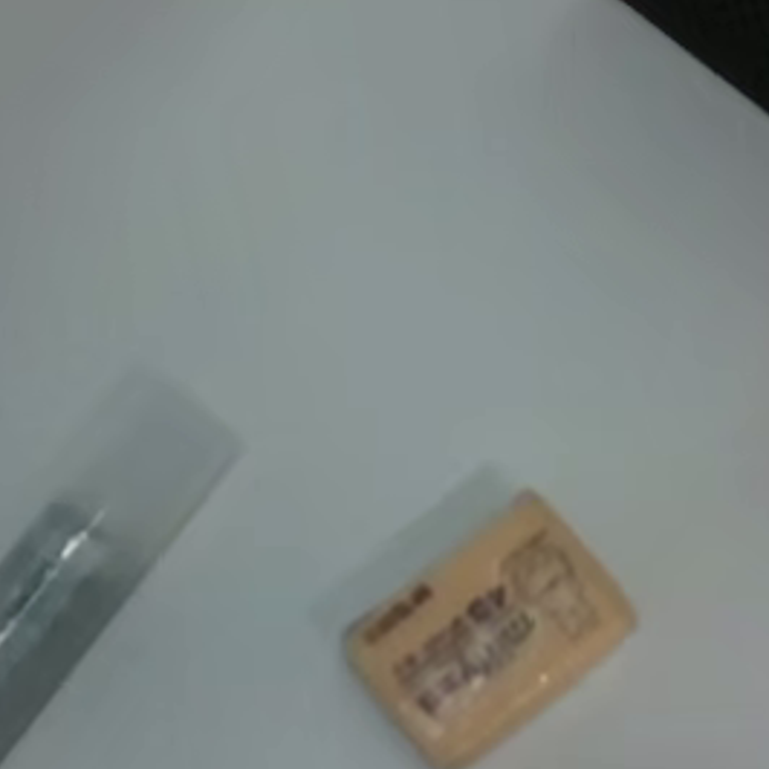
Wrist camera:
Prompt: What are the coordinates, in millimeters, of the eraser in a camera-centered frame with axes x forward, y right, z up?
Response: (218, 16, -22)

